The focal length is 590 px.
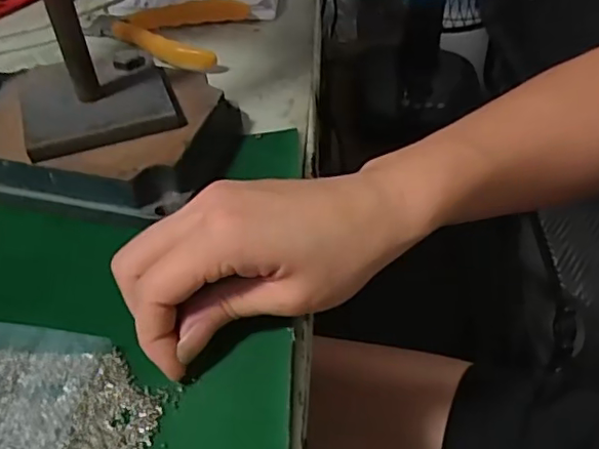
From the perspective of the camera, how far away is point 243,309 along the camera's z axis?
10.15 inches

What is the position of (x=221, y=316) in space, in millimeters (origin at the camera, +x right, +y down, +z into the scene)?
(-34, 39, 259)

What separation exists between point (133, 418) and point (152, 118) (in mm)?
159

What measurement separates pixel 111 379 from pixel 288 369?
78 millimetres

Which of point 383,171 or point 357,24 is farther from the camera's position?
point 357,24

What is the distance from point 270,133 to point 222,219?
5.97 inches

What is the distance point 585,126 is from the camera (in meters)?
0.32

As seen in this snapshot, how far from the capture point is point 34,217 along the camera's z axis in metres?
0.34

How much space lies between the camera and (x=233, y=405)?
253 mm

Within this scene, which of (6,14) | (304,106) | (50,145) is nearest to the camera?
(50,145)

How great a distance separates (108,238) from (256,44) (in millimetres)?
220

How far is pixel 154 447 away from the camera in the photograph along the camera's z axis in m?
0.24

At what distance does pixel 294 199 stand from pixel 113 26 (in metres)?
0.30

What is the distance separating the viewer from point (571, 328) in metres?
0.73

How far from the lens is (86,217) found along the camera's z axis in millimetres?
330

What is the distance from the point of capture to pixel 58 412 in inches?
10.10

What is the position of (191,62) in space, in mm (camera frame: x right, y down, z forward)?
(-78, -119, 433)

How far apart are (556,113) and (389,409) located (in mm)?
238

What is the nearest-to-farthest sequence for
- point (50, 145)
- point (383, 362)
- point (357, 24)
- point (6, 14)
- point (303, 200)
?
point (303, 200) → point (50, 145) → point (383, 362) → point (6, 14) → point (357, 24)

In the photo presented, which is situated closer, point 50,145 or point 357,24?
point 50,145

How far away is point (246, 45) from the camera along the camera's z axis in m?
0.47

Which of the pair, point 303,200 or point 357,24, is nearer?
point 303,200

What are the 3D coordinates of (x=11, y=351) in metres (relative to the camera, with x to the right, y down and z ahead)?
(-0.128, 0.056, 0.272)
